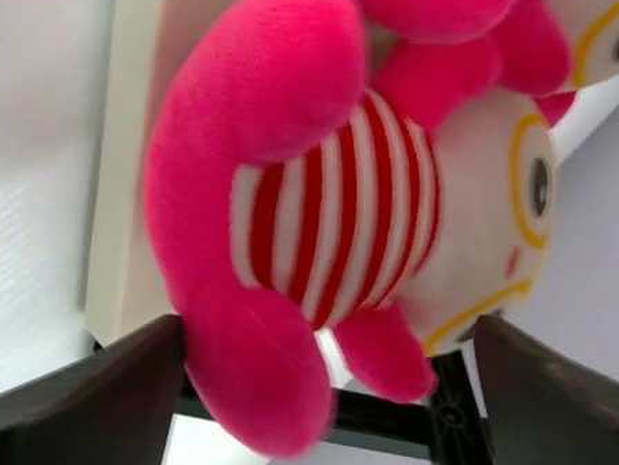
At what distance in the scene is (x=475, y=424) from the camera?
0.790ft

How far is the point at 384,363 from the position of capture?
0.544 feet

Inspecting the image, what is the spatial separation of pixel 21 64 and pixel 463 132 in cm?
13.1

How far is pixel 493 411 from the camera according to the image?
0.418 ft

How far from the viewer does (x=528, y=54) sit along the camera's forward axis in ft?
0.520

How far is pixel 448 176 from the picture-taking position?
165mm

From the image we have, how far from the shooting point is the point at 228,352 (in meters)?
0.125

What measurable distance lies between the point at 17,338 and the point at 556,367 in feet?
0.612

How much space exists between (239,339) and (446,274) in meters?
0.076

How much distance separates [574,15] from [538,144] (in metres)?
0.041

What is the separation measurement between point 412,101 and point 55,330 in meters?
0.159

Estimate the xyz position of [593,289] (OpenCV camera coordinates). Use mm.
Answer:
(265, 53, 487)

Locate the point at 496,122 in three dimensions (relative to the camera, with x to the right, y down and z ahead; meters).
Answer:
(0.060, -0.035, 0.171)

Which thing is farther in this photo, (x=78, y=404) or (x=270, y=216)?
(x=270, y=216)

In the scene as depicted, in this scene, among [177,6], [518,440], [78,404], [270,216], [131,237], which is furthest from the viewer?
[131,237]

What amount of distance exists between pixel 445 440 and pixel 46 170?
18.9cm

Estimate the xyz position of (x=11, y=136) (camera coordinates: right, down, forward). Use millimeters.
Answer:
(-88, -28, 167)

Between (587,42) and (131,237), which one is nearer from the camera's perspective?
(587,42)

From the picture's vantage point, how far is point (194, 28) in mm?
160

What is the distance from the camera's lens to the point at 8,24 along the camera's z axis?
0.152 metres

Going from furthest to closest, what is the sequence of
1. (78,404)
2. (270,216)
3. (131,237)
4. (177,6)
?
(131,237) → (177,6) → (270,216) → (78,404)

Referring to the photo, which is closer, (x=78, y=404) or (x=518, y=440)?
(x=78, y=404)

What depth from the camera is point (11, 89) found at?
0.160 m
